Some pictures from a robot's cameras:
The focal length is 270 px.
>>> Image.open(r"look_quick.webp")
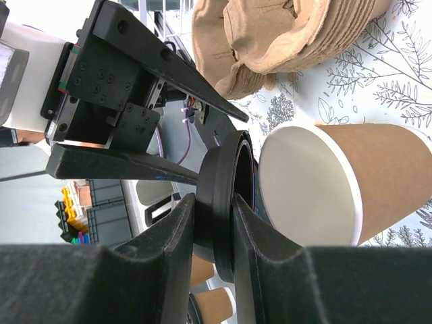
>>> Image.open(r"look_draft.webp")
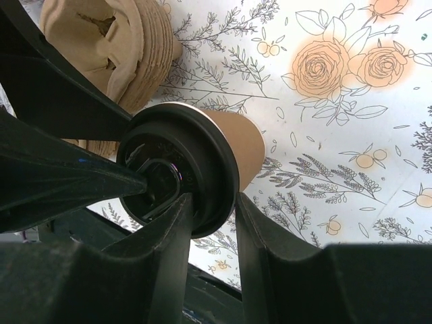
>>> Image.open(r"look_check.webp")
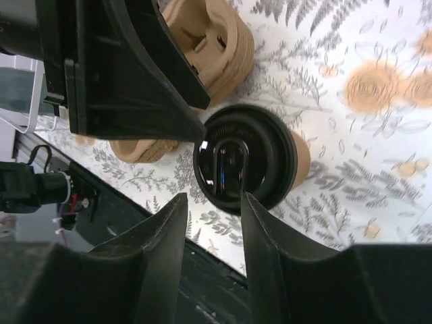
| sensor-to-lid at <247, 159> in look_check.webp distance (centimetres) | 18.9 |
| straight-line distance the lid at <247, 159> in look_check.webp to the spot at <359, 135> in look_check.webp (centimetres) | 12.8 |
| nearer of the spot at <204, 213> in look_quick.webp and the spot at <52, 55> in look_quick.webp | spot at <204, 213> in look_quick.webp |
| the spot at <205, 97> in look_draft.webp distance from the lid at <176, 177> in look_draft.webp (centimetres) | 12.6 |
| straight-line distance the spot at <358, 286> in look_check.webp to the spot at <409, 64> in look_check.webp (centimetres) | 26.1 |
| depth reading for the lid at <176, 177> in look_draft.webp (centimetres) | 14.9 |
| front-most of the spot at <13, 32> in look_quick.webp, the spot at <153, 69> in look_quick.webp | spot at <13, 32> in look_quick.webp |
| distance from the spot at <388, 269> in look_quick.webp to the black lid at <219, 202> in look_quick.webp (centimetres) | 9.3 |
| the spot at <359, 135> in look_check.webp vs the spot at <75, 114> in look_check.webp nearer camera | spot at <75, 114> in look_check.webp |
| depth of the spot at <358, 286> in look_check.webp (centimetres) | 3.3 |
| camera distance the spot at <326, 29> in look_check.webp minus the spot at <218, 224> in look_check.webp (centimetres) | -7.6 |
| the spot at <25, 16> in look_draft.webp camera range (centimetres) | 13.1 |
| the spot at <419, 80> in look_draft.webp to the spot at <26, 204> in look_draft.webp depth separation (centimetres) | 3.0 |
